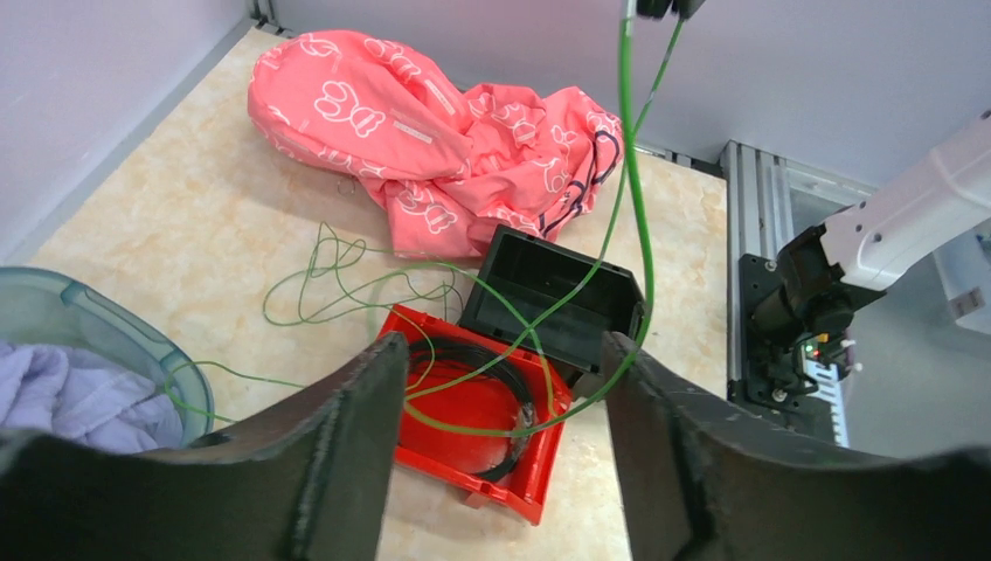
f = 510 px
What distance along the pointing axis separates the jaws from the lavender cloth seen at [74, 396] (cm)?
Around 9.5 cm to go.

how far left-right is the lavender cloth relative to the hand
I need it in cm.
Close to 32.6 cm to the left.

